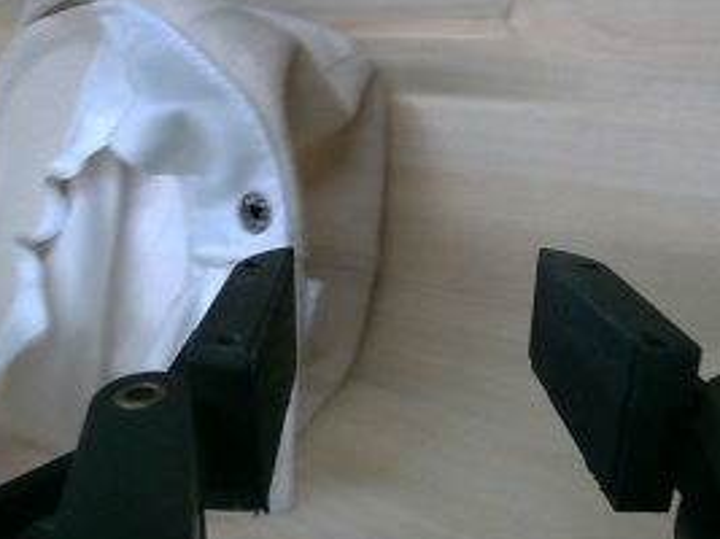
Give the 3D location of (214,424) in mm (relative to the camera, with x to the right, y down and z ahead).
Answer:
(-18, 19, 74)

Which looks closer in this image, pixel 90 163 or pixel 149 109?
pixel 149 109

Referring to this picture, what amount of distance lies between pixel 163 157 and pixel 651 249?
0.14 m

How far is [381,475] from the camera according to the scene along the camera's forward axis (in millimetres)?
193

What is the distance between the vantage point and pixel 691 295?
0.16m

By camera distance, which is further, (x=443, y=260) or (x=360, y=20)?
(x=360, y=20)

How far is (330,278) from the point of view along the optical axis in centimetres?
19.4

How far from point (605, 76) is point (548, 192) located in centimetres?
4.1

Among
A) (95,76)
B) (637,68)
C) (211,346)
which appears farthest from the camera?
(95,76)

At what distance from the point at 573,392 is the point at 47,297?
0.783ft

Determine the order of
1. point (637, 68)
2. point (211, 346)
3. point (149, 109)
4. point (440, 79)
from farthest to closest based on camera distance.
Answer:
point (440, 79)
point (637, 68)
point (149, 109)
point (211, 346)

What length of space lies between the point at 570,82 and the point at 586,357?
0.446 ft

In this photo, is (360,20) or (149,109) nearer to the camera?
(149,109)

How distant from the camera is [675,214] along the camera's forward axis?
0.553 ft

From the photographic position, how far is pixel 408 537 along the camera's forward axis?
186mm

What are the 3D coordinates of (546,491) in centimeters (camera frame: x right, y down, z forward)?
(5.4, 6.4, 17.0)

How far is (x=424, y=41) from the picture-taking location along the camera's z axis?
217 mm

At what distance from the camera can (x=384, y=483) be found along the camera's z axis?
0.19m

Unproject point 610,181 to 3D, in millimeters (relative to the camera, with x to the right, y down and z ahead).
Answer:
(77, -27, 178)

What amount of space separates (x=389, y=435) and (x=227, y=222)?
0.10m

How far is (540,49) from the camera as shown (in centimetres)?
19.6

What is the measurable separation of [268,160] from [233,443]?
2.71 inches

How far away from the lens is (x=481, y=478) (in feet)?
0.59
